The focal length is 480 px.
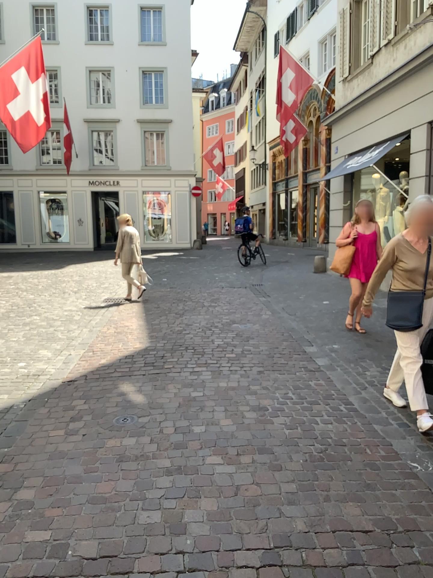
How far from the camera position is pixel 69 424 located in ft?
11.7

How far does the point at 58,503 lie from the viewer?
2.60 m

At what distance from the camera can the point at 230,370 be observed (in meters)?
4.73

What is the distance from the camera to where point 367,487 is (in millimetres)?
2740

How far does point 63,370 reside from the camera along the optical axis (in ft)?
15.8

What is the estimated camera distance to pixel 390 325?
11.7ft

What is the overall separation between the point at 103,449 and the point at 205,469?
2.39ft

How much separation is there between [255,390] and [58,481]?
1.87 meters

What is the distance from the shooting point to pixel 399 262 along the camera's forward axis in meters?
3.61

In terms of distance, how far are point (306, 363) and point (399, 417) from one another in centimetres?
134

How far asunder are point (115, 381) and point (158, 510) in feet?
6.75

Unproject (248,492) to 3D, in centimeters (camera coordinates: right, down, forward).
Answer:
(17, 112, 266)

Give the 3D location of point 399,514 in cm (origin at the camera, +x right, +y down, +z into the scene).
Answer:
(94, 117, 250)

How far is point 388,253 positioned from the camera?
3.68m

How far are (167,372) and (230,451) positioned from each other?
1.69 metres

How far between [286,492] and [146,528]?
2.58 ft

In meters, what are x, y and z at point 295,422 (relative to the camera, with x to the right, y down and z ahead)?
(0.57, 0.99, 3.57)

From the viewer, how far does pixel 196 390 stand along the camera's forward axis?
419cm
